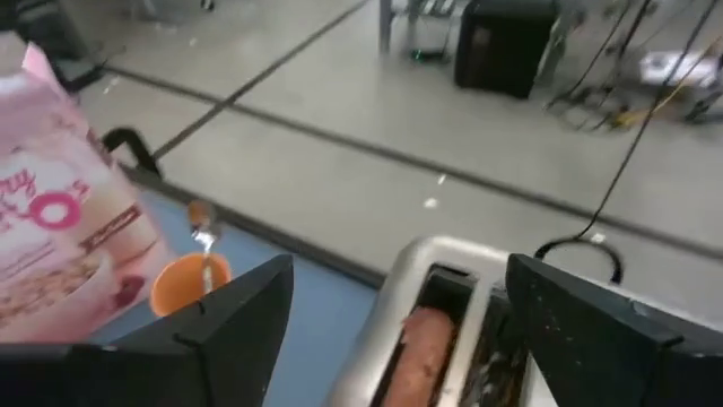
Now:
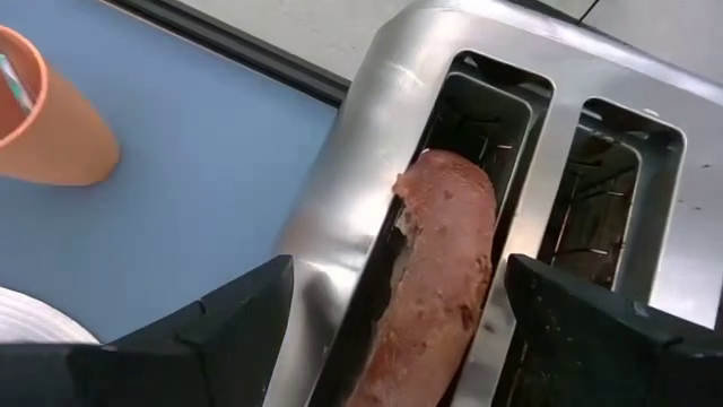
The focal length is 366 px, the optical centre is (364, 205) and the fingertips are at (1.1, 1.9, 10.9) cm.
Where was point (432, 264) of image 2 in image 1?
[413, 350]
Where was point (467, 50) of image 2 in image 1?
[437, 261]
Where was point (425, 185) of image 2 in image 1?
[417, 319]
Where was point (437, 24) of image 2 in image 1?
[423, 250]
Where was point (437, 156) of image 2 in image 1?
[424, 308]
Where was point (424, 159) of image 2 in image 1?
[418, 310]
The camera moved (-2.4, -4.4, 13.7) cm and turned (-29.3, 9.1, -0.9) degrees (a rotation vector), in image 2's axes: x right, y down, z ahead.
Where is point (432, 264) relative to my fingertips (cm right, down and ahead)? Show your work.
Same point in image 1: (413, 350)
Lens distortion: small
Corrected for the turn = (413, 350) rotated by (29.3, -9.1, 0.9) degrees = (351, 155)
Shift in y = 155 − 264 = -109 px
Pixels from centre = 155 − 205 = -50 px
Depth = (focal length × move down − pixels from centre × move ahead) / shift = (366 × (-4.4) − (-50) × 13.7) / (-109) = (-1610.4 − (-685)) / (-109) = -925.4 / (-109) = 8.5 cm
Right of the camera = (x − centre x) × depth / focal length = (432 − 364) × 8.5 / 366 = 1.6 cm
Down from the camera = (y − centre y) × depth / focal length = (264 − 205) × 8.5 / 366 = 1.4 cm
From the fingertips = (right, down, depth) − fingertips = (1.6, 1.4, 8.5) − (1.1, 1.9, 10.9) = (0.5, -0.5, -2.4) cm
Between the fingers? maybe
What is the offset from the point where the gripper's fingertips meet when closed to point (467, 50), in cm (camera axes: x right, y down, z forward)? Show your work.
Same point in image 1: (437, 261)
Lens distortion: small
Corrected for the turn = (437, 261) rotated by (29.3, -9.1, 0.9) degrees = (380, 69)
Shift in x = 380 − 467 = -87 px
Pixels from centre = 380 − 364 = 16 px
Depth = (focal length × move right − pixels from centre × move ahead) / shift = (366 × (-2.4) − 16 × 13.7) / (-87) = (-878.4 − 219.2) / (-87) = -1097.6 / (-87) = 12.6 cm
Right of the camera = (x − centre x) × depth / focal length = (467 − 364) × 12.6 / 366 = 3.5 cm
Down from the camera = (y − centre y) × depth / focal length = (50 − 205) × 12.6 / 366 = -5.3 cm
From the fingertips = (right, down, depth) − fingertips = (3.5, -5.3, 12.6) − (1.1, 1.9, 10.9) = (2.4, -7.2, 1.7) cm
Between the fingers? no
